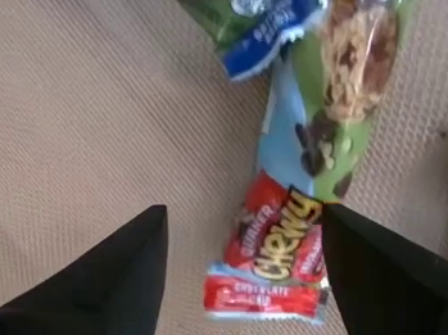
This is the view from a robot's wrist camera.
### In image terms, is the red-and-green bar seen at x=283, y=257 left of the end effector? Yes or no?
No.

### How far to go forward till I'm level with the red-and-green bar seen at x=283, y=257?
1.0 centimeters.

